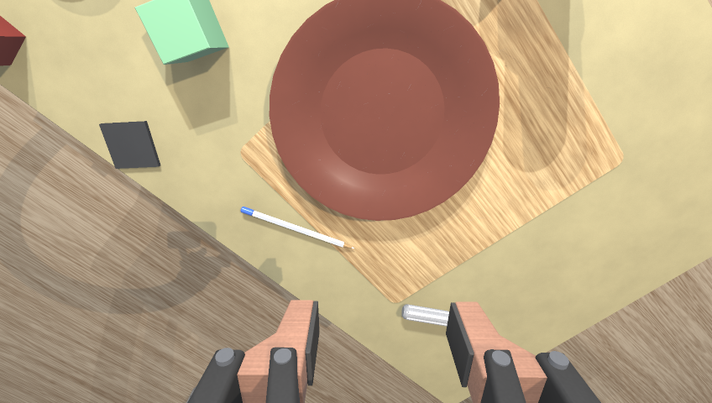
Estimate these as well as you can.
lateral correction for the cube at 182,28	left
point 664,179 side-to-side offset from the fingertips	33.8 cm right
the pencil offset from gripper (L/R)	8.5 cm left
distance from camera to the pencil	41.3 cm
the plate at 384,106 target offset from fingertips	1.9 cm right / 2.4 cm up / 27.3 cm forward
